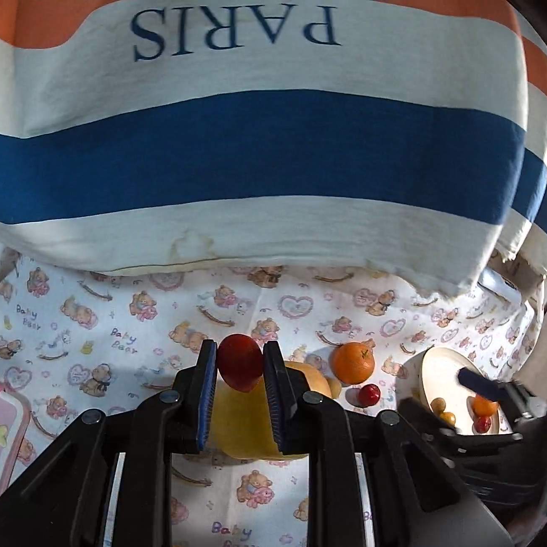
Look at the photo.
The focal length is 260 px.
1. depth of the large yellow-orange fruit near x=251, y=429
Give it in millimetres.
138
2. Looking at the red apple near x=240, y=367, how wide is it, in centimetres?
2.7
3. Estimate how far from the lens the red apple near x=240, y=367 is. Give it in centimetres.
11.6
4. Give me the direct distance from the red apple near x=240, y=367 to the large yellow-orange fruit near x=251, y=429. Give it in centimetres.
5.5
